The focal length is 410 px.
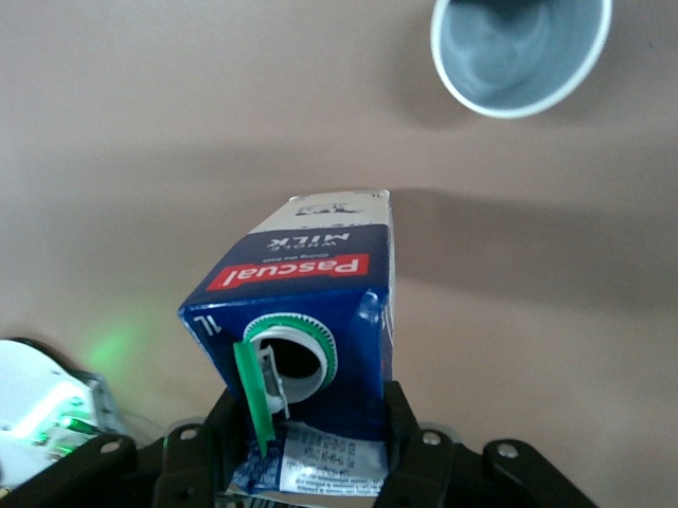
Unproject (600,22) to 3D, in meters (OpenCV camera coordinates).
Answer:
(0.125, -0.115, 0.198)

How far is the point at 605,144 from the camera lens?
0.30 metres

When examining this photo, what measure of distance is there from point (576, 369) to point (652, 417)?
9.3cm

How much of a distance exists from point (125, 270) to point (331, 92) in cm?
29.9

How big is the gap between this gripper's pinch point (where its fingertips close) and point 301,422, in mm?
32

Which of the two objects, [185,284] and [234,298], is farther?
[185,284]

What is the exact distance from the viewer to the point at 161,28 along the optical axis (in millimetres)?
326

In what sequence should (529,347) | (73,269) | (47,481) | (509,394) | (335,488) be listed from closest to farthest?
1. (47,481)
2. (335,488)
3. (529,347)
4. (509,394)
5. (73,269)

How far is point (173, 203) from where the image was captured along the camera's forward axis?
0.40 meters

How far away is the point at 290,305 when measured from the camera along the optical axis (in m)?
0.11

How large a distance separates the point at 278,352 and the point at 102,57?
0.35 meters

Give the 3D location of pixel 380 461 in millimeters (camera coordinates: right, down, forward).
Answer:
(12, 65, 131)

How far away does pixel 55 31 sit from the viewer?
344 millimetres

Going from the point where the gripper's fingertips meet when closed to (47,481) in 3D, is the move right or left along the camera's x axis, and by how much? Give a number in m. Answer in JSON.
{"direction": "left", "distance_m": 0.057}

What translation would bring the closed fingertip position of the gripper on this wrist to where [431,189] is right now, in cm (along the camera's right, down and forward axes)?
(8.5, -12.0, 17.9)

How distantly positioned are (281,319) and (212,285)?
0.03 m

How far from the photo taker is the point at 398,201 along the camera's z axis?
1.157 ft

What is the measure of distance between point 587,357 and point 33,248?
0.60 meters

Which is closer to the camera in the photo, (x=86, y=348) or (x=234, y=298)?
(x=234, y=298)

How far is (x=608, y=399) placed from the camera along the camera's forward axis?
1.319ft

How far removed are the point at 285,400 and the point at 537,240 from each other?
0.29 m

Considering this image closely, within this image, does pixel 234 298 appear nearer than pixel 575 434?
Yes

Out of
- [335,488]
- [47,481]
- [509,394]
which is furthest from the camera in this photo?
[509,394]

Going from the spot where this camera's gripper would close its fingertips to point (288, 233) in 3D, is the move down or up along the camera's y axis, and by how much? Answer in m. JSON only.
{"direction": "up", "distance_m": 0.072}

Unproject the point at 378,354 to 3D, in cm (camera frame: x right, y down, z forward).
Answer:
(1.0, 2.7, 11.7)

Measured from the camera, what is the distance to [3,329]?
0.54 meters

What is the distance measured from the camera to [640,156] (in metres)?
0.30
